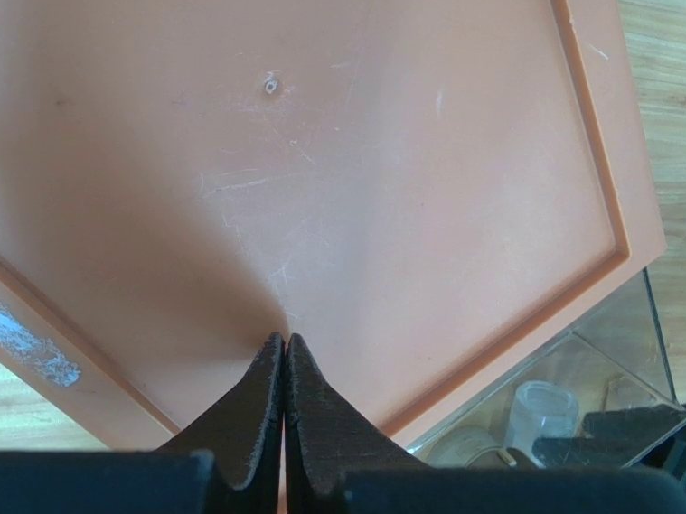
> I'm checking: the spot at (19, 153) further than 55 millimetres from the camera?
yep
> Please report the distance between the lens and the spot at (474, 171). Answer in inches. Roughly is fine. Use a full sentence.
In camera coordinates, the spot at (474, 171) has a depth of 6 inches.
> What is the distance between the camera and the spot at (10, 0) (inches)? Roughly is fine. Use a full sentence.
The spot at (10, 0) has a depth from the camera of 4 inches.
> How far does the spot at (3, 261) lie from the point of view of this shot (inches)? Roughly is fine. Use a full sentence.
From the lens, the spot at (3, 261) is about 4 inches away.
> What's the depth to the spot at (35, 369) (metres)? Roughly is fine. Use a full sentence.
Looking through the camera, the spot at (35, 369) is about 0.12 metres away.
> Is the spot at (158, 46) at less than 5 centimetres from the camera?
nope
